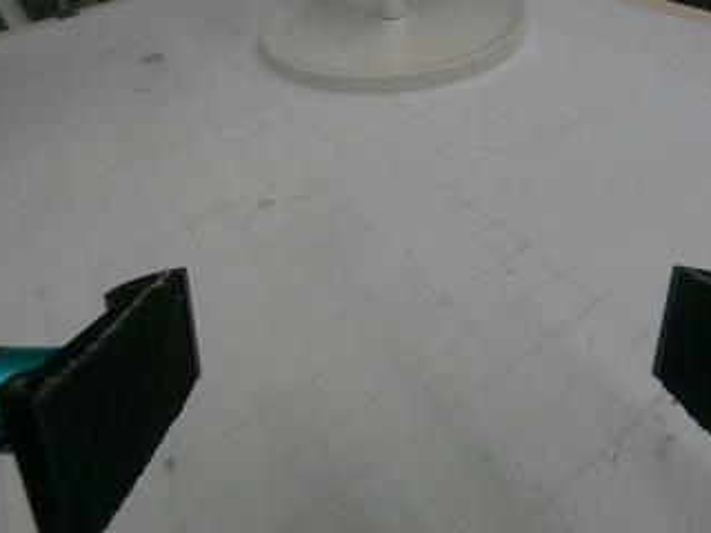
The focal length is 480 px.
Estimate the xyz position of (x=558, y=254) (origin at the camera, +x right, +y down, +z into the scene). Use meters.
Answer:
(0.087, -0.005, 0.204)

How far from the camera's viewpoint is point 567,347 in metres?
0.173

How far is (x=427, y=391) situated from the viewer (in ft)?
0.552

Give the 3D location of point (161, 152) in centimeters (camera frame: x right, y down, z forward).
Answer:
(-12.0, -7.1, 30.1)

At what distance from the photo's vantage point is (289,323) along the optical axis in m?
0.197

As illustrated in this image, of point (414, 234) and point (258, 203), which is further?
point (258, 203)

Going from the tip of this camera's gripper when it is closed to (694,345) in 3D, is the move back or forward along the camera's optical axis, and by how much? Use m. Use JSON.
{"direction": "back", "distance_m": 0.032}

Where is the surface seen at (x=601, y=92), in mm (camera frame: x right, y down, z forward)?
(151, -107, 290)

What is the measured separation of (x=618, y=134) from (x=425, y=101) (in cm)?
11.5

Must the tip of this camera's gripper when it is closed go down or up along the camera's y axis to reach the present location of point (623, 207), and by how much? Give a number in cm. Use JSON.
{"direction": "up", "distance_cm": 3.4}

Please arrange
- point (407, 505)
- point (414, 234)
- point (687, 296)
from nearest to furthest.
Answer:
point (687, 296) → point (407, 505) → point (414, 234)

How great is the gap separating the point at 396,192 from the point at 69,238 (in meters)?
0.170

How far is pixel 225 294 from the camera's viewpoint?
213 millimetres

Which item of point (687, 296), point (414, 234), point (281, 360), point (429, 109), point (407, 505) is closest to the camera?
point (687, 296)

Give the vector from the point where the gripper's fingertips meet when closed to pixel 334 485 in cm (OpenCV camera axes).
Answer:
(-1.9, 6.2, 3.8)

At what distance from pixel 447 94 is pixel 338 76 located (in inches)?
2.88

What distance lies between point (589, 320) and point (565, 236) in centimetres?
4.6

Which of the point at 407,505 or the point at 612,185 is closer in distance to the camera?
the point at 407,505

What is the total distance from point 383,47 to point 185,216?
0.630ft

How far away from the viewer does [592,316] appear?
0.180m

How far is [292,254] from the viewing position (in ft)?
0.736

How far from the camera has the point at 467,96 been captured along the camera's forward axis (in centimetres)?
30.4

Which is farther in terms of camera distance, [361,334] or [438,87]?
[438,87]

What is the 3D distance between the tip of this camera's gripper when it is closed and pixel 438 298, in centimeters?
8.7

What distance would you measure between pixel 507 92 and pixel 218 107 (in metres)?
0.192

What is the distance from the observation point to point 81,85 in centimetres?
38.6

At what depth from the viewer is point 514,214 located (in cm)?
22.4
